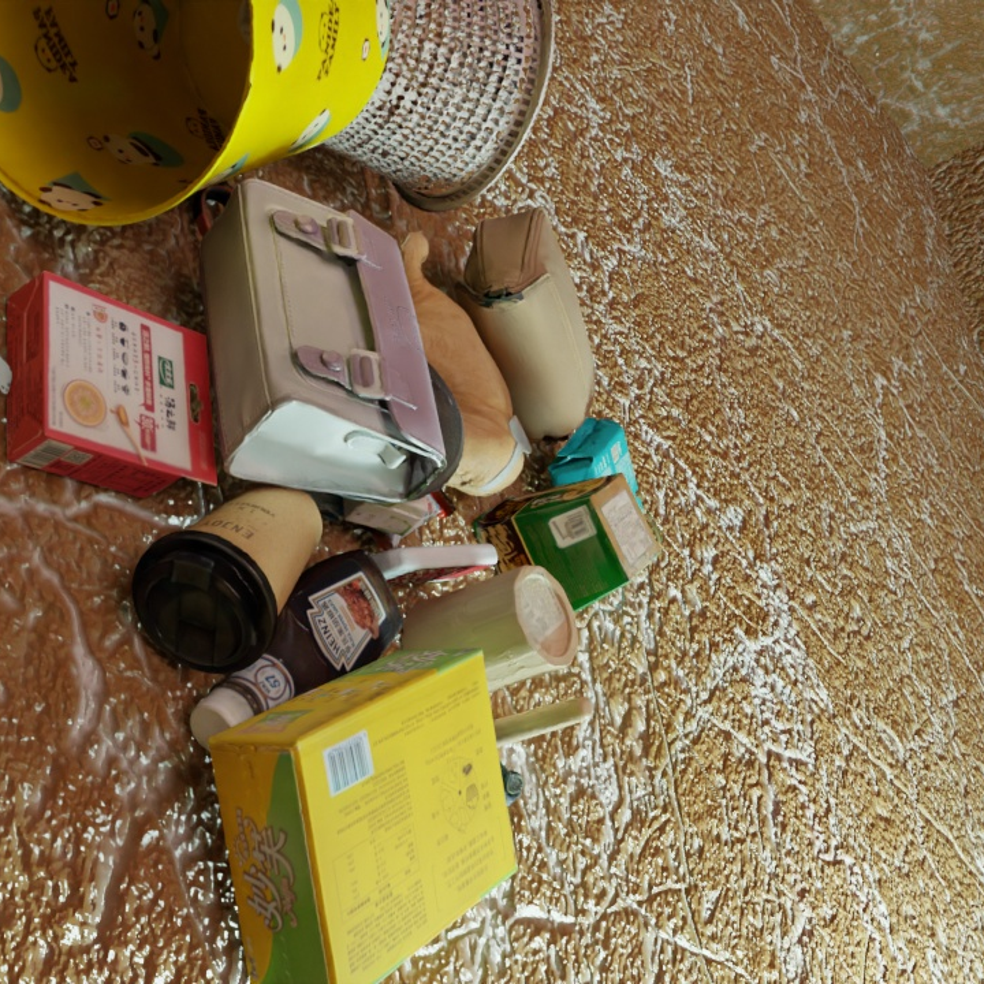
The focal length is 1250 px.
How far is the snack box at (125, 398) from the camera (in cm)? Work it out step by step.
Edges: (8, 299), (215, 485)
Real size ≈ 17.2 cm
Apparent size = √((215 − 8)² + (485 − 299)²) = 278 px
Depth = focal length × real size ÷ apparent size = 1250 × 17.2 ÷ 278 = 77.3 cm
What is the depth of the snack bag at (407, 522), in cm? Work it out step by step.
Edges: (346, 521), (454, 503)
Real size ≈ 8.5 cm
Apparent size = √((454 − 346)² + (521 − 503)²) = 109 px
Depth = focal length × real size ÷ apparent size = 1250 × 8.5 ÷ 109 = 97.5 cm
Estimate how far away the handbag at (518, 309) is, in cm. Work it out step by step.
Edges: (490, 218), (565, 437)
Real size ≈ 21.1 cm
Apparent size = √((565 − 490)² + (437 − 218)²) = 231 px
Depth = focal length × real size ÷ apparent size = 1250 × 21.1 ÷ 231 = 114.2 cm
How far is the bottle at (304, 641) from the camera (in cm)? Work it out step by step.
Edges: (189, 723), (402, 616)
Real size ≈ 15.6 cm
Apparent size = √((402 − 189)² + (723 − 616)²) = 238 px
Depth = focal length × real size ÷ apparent size = 1250 × 15.6 ÷ 238 = 81.9 cm
